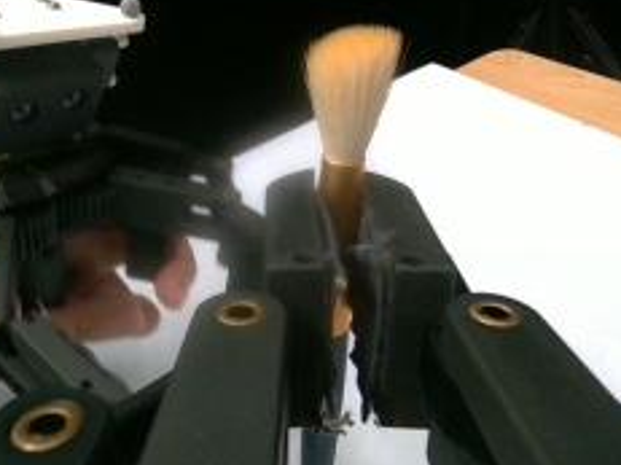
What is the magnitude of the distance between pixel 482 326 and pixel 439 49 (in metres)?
1.485

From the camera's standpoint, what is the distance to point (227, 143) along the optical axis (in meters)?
1.235

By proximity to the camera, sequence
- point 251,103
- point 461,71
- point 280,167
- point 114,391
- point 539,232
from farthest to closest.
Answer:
point 251,103 → point 461,71 → point 280,167 → point 539,232 → point 114,391

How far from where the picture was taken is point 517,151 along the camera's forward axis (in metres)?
0.473

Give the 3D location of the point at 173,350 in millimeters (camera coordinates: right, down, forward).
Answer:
(-93, 79, 394)

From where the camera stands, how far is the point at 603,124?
19.86 inches

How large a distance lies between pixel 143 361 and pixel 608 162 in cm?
36.1

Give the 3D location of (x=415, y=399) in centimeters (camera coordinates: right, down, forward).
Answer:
(1.4, 2.2, 8.1)

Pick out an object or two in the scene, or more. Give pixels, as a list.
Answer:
- gold ferrule [342, 192]

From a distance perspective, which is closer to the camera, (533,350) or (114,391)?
(533,350)

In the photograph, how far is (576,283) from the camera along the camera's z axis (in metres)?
0.360

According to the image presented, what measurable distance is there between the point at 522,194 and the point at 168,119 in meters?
0.860

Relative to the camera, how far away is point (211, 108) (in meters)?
1.183

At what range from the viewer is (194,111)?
1.166 m

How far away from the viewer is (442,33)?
1.426 m

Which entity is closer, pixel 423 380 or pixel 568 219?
pixel 423 380

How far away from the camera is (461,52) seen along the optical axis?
58.57 inches

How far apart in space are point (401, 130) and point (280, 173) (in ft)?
0.386
